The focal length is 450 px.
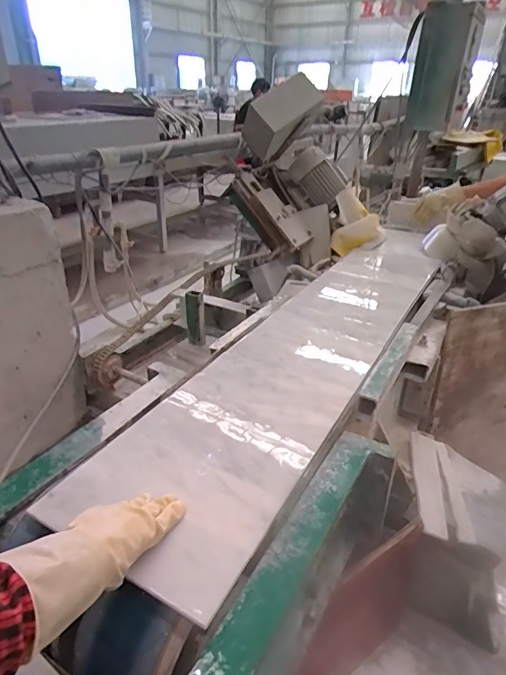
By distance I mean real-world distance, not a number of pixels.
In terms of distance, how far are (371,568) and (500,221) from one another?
1117 mm

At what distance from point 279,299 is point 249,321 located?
6.32 inches

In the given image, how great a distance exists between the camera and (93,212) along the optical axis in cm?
224.2

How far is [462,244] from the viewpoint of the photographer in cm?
150.5

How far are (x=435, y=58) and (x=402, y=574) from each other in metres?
2.025

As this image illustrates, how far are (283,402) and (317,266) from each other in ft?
2.692

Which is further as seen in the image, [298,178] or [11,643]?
[298,178]

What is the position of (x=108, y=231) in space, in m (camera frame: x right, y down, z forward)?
(-0.738, -0.543, 2.289)

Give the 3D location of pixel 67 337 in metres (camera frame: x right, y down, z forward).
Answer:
(-0.674, 0.001, 1.631)

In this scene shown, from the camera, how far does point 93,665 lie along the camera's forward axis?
55.0 cm

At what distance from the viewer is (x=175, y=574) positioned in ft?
1.788

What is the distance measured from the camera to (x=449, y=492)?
1.135 meters

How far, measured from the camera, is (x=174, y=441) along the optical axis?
74.0 centimetres

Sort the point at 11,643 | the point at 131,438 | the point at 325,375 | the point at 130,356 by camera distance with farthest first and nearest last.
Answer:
1. the point at 130,356
2. the point at 325,375
3. the point at 131,438
4. the point at 11,643

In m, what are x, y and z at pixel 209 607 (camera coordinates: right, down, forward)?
(-0.050, 0.312, 0.519)

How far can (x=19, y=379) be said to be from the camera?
5.126ft

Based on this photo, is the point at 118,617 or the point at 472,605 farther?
the point at 472,605

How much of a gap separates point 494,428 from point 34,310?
5.089ft

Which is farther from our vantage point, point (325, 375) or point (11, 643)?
point (325, 375)

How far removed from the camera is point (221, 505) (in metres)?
0.639

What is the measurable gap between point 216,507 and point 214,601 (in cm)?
12.9

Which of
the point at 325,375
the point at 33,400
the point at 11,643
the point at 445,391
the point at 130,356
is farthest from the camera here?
the point at 130,356

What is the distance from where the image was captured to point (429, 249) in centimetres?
159.9
